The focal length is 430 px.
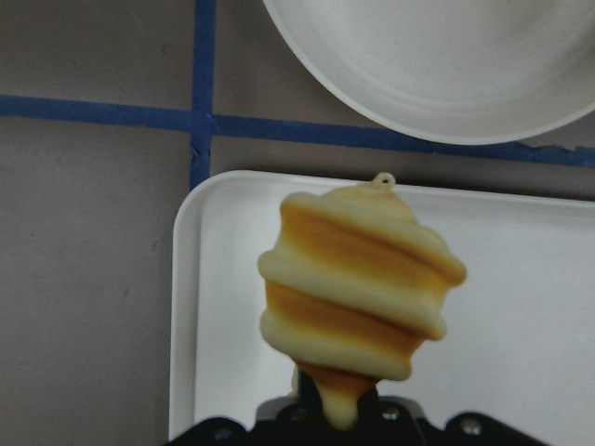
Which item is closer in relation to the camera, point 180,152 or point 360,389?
point 360,389

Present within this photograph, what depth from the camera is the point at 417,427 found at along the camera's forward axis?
0.358ft

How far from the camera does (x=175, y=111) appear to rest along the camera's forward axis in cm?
21.2

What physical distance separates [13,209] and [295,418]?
0.191 m

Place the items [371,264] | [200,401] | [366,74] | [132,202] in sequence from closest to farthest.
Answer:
[371,264], [366,74], [132,202], [200,401]

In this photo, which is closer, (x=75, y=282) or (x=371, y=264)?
(x=371, y=264)

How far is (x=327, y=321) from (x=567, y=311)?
183mm

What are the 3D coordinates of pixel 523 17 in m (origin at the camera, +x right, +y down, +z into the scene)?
(0.104, -0.096, 0.199)

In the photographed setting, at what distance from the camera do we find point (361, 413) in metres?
0.119

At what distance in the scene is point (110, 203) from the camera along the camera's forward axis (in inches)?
8.70

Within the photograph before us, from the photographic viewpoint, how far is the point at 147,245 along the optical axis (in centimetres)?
22.6

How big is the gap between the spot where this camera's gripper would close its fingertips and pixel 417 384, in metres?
0.102

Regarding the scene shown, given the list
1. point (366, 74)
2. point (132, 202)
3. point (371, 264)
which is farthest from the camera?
point (132, 202)

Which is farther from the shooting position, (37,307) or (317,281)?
(37,307)

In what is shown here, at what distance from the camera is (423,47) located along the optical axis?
0.662 ft

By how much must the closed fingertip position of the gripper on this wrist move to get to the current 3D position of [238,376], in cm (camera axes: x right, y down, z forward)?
(-4.6, 2.8, 8.0)

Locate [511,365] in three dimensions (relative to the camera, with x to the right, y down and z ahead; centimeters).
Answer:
(11.8, 7.9, 24.0)

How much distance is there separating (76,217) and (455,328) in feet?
0.683

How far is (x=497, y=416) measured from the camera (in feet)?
0.808

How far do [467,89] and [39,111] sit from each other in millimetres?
207

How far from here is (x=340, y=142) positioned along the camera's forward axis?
215 millimetres

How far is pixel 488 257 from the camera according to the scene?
227 millimetres

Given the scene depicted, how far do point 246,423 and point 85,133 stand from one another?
0.179m

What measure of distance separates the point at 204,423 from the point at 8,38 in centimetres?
20.3

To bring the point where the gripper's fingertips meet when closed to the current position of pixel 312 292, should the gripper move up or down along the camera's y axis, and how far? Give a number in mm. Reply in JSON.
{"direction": "up", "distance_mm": 39}

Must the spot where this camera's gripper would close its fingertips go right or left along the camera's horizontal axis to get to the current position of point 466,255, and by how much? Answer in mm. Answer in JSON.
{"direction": "right", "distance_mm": 75}

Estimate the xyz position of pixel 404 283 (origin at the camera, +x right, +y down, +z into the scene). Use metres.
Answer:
(0.028, 0.016, 0.115)
